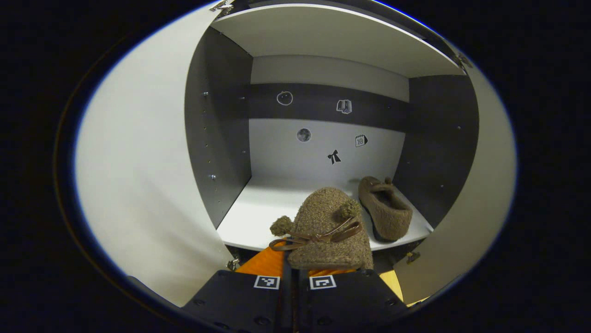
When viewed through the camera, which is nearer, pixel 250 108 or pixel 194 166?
pixel 194 166

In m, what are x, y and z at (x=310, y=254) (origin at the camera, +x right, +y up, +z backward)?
(0.011, -0.071, -0.090)

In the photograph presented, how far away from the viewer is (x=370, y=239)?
233 mm

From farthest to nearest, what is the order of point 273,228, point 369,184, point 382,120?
point 382,120 > point 369,184 > point 273,228

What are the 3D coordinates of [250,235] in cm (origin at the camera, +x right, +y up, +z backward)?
(-8.4, -14.2, -24.2)

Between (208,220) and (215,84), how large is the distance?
10.21 inches

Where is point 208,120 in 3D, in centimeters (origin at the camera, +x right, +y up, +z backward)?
(-14.2, 8.9, -19.9)

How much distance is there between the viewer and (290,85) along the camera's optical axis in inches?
13.55

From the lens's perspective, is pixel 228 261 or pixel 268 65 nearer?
pixel 228 261

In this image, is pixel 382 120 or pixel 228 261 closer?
pixel 228 261

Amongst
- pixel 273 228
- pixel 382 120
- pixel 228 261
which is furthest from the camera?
pixel 382 120

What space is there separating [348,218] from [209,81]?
0.941 ft

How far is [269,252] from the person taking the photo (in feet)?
0.337

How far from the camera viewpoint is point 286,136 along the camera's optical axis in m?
0.412

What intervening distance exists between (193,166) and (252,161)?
0.273m

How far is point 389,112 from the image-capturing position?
35.6cm

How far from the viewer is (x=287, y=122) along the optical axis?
1.294 feet

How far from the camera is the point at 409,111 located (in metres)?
0.335

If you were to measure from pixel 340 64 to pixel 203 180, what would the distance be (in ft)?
1.523

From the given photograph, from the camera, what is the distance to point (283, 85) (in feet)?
1.129

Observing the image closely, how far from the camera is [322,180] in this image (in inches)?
18.59

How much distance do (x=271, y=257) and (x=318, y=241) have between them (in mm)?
41

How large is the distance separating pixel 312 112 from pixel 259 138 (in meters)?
0.176
